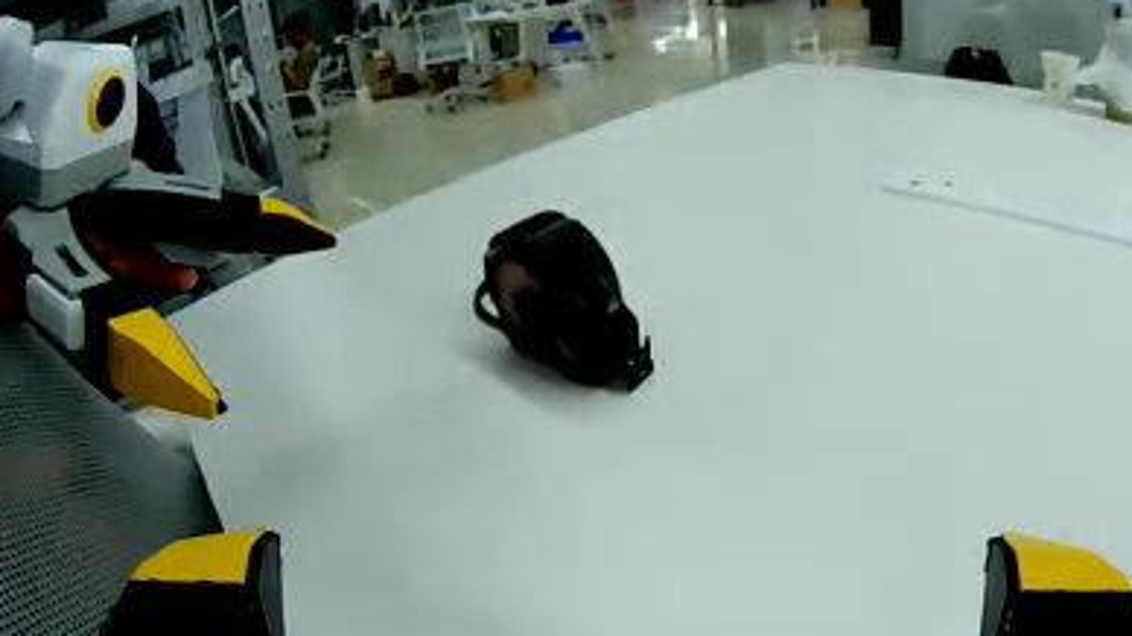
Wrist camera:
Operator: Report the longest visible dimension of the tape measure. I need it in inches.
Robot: 4.6 in or so.
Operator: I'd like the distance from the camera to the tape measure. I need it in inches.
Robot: Looks like 12.9 in.
